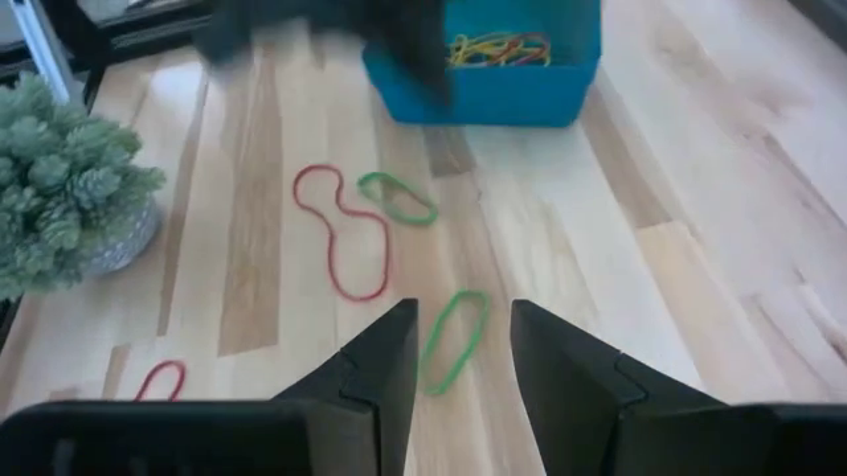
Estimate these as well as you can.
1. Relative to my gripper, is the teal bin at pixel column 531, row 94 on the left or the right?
Right
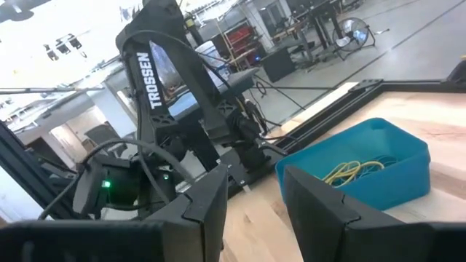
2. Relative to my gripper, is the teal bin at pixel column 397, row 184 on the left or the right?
Right
